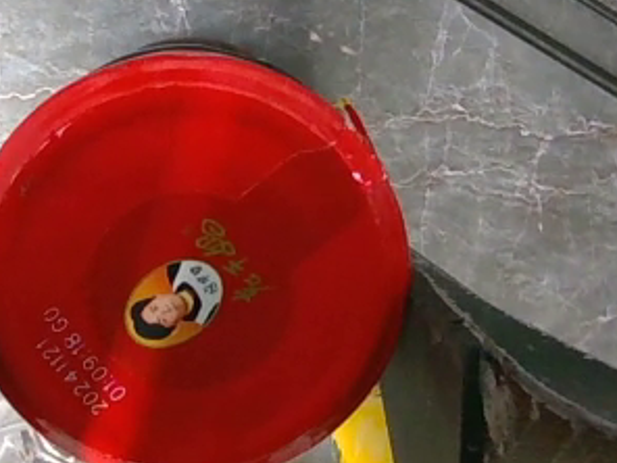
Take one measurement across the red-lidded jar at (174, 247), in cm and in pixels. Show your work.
Real size: about 6.2 cm
Endpoints: (89, 76), (282, 462)
Apparent size = sqrt((282 - 89)^2 + (462 - 76)^2) = 432 px
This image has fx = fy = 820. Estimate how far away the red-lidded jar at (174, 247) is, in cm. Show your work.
Depth = focal length * real size / apparent size = 820 * 6.2 / 432 = 11.8 cm
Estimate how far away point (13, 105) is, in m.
0.249
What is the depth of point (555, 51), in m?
0.243
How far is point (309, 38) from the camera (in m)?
0.246
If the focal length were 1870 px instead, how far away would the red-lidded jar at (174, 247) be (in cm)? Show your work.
Depth = focal length * real size / apparent size = 1870 * 6.2 / 432 = 26.8 cm
